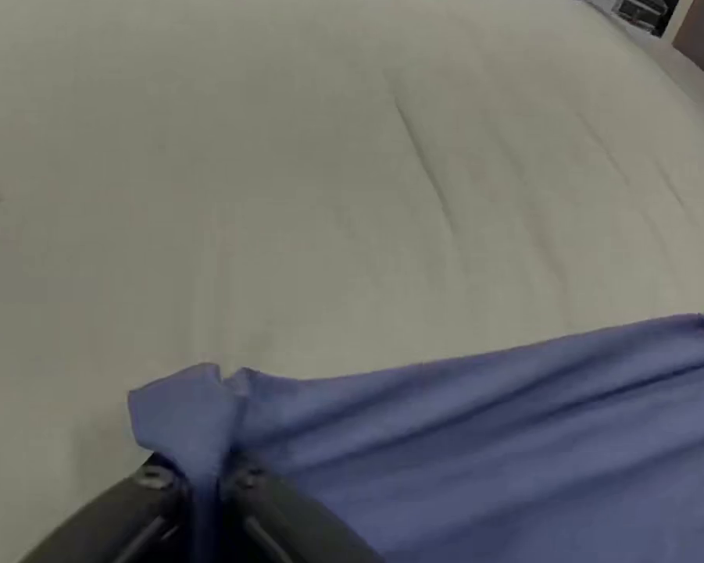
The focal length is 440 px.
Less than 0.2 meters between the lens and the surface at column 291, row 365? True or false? true
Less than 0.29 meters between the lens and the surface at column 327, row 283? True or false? true
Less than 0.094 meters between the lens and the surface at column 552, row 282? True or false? false
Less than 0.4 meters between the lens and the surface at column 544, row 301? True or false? true
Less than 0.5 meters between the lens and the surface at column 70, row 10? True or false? true
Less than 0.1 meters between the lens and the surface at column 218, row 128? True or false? false
